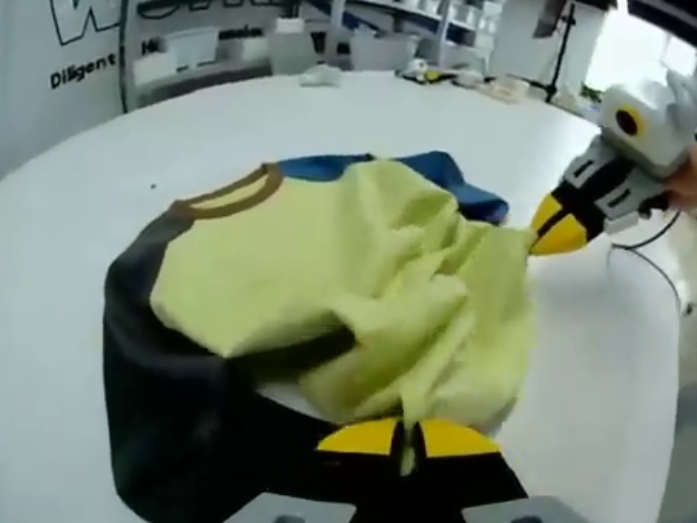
closest to cam between the surface at (x=599, y=509) and the surface at (x=346, y=92)? Reply in plain English. -> The surface at (x=599, y=509) is nearer the lens.
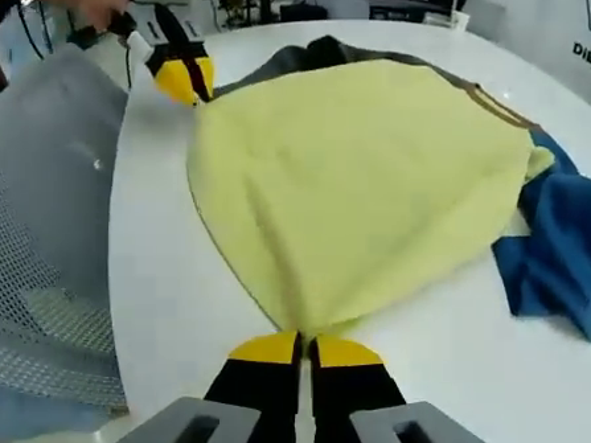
closest to cam between the surface at (x=111, y=381) and the surface at (x=183, y=197)? Reply in plain English. -> The surface at (x=111, y=381) is nearer the lens.
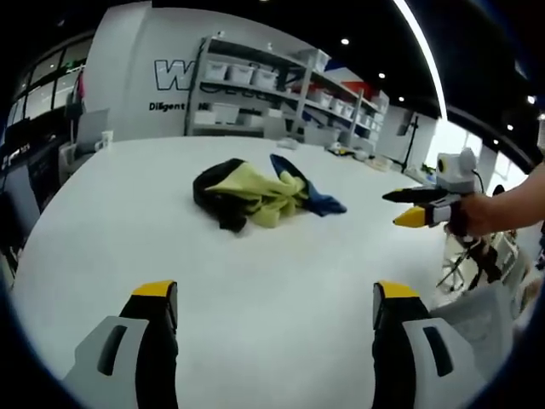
closest to cam between the surface at (x=238, y=172) and the white table located at (x=255, y=324)? Reply in plain English. -> The white table located at (x=255, y=324) is nearer the lens.
